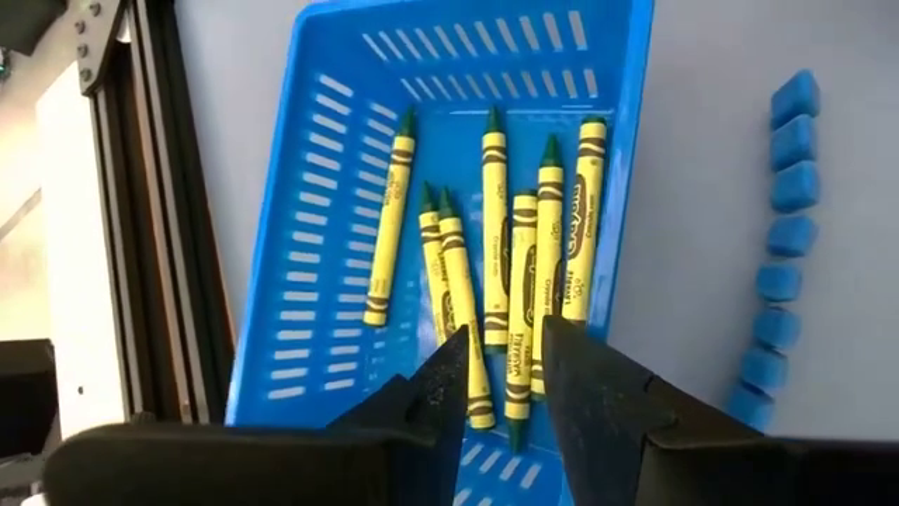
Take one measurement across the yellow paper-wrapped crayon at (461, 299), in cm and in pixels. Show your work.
True size ≈ 9.1 cm
Edge pixels: (443, 190), (483, 429)
Size in the image = √((483 − 443)² + (429 − 190)²) = 242 px
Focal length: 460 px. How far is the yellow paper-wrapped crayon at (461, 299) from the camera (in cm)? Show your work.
Depth = focal length × true size ÷ size in the image = 460 × 9.1 ÷ 242 = 17.3 cm
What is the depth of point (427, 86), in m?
0.179
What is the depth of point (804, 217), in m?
0.120
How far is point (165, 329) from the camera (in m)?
0.262
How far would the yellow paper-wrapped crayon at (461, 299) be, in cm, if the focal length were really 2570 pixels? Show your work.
Depth = focal length × true size ÷ size in the image = 2570 × 9.1 ÷ 242 = 96.6 cm
